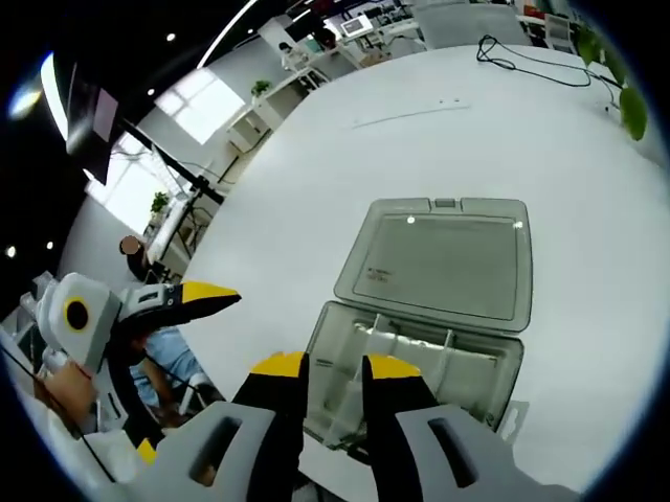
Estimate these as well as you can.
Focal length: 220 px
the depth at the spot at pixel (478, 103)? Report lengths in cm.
Approx. 26.0 centimeters.
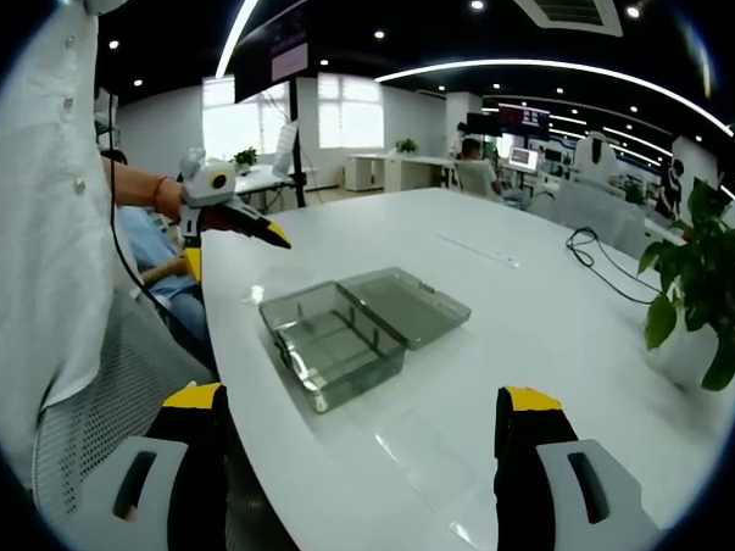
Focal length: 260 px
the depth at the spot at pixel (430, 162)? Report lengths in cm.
Approx. 340.2 centimeters.
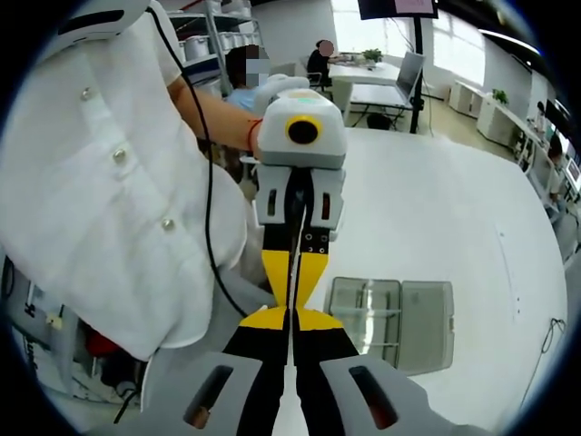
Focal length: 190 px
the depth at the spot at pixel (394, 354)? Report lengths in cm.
Approx. 20.6 centimeters.
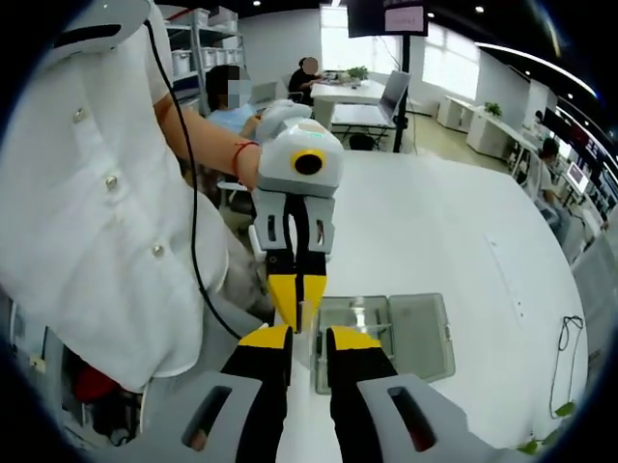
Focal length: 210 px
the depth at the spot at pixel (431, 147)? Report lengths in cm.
Approx. 249.9 centimeters.
